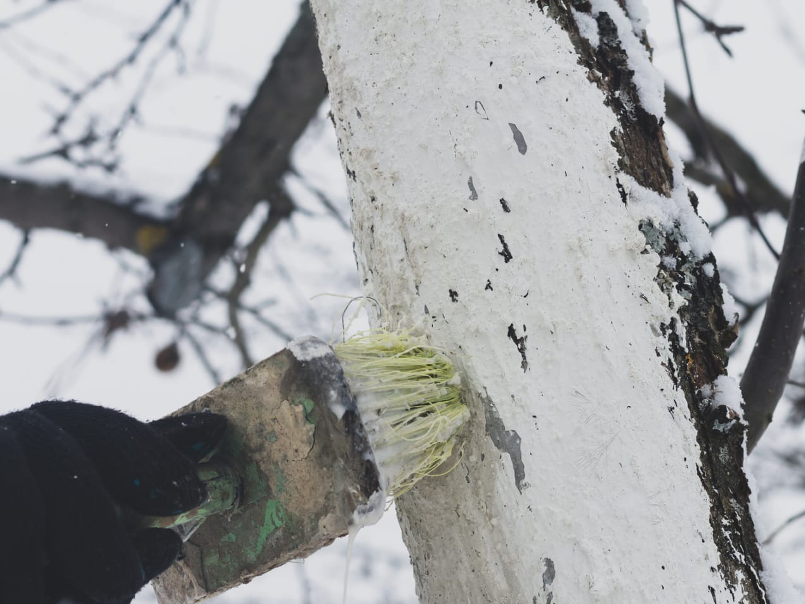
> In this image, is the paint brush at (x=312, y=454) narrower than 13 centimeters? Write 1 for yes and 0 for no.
1
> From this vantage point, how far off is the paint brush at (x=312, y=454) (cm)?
Around 60.0 centimeters.
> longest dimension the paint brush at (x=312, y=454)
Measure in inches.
7.5 inches.
